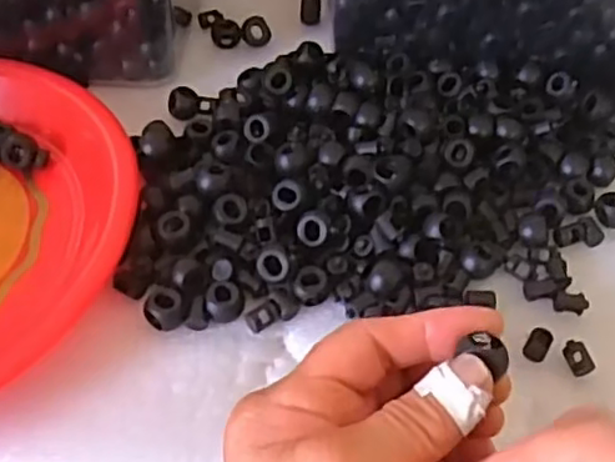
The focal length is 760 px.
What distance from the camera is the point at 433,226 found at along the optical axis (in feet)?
1.10

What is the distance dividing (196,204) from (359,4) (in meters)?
0.14

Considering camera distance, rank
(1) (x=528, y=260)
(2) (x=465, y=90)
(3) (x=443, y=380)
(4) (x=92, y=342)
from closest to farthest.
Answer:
1. (3) (x=443, y=380)
2. (4) (x=92, y=342)
3. (1) (x=528, y=260)
4. (2) (x=465, y=90)

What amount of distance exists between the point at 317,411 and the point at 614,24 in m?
0.28

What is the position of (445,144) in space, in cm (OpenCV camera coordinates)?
(6.8, -4.3, 36.8)

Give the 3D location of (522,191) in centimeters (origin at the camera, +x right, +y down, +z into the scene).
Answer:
(10.8, -2.0, 37.7)

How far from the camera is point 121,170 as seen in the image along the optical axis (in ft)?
1.16

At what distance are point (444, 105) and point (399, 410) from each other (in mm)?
202

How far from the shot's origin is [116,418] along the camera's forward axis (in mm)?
298

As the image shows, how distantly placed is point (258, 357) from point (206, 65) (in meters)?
0.21

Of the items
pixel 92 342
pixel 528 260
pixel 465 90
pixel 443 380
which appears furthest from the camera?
pixel 465 90

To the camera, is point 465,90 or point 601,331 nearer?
point 601,331

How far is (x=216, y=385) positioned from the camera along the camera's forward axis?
30.9 centimetres

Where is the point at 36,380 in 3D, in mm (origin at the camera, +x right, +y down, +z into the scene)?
(-107, 59, 304)

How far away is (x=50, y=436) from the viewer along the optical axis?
0.960 ft

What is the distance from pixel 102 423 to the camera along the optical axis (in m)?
0.30

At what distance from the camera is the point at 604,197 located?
0.36 m

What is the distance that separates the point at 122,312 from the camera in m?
0.33

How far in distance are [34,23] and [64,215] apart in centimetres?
11.2

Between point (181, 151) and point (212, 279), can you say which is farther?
point (181, 151)

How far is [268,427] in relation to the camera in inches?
8.99

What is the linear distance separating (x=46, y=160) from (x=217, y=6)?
15.7 centimetres
